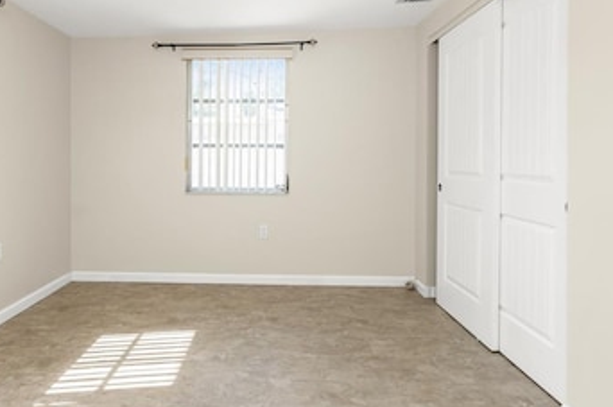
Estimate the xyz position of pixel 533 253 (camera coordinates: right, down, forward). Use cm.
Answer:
(118, 25, 276)

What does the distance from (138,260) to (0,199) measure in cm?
151

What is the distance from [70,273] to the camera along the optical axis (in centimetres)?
444

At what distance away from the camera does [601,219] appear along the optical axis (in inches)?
79.9

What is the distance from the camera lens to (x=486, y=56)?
317 cm

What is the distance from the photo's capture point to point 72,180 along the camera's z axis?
173 inches

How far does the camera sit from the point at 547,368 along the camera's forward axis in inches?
104

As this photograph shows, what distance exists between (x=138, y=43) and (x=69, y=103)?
2.87 ft

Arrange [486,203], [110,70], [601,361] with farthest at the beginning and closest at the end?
1. [110,70]
2. [486,203]
3. [601,361]

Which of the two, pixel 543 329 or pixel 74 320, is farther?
pixel 74 320

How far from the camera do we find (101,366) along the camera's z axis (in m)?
2.68

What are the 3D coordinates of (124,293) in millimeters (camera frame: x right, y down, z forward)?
(-1617, 781, 4133)

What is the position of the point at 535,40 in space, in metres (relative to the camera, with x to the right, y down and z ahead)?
(1.18, -0.87, 2.63)

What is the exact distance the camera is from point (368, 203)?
4.56 metres

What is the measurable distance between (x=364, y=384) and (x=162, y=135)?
9.57 ft

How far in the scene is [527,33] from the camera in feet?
8.83

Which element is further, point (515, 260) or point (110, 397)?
point (515, 260)

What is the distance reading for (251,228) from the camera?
4.54 metres

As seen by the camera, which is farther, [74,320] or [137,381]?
[74,320]

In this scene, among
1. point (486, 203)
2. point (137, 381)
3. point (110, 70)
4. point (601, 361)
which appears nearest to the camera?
point (601, 361)

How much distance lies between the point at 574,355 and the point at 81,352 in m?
2.59

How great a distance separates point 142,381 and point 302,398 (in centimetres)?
84

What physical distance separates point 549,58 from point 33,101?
11.8ft
